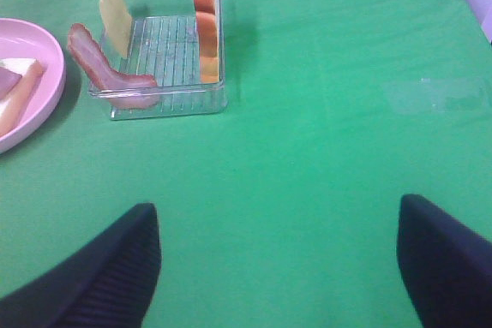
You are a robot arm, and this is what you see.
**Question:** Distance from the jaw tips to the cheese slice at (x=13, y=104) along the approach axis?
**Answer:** around 32.3 cm

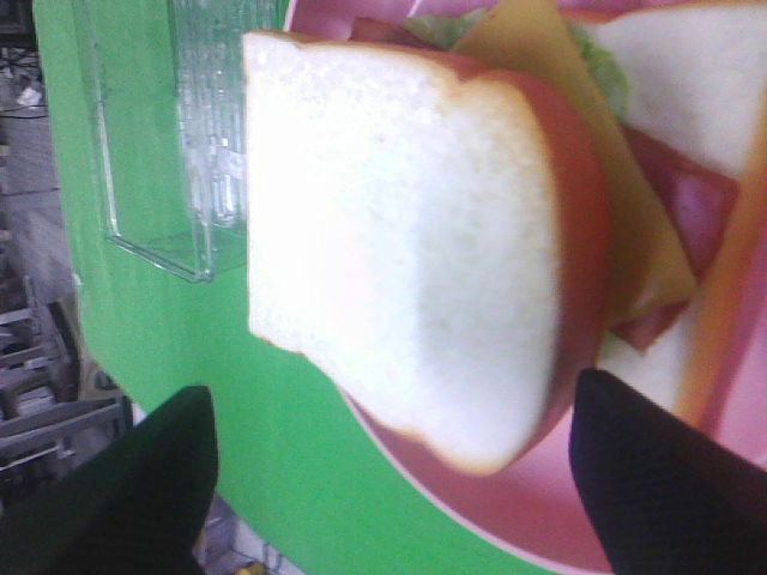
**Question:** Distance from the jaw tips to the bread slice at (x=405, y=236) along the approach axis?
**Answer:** around 3.6 cm

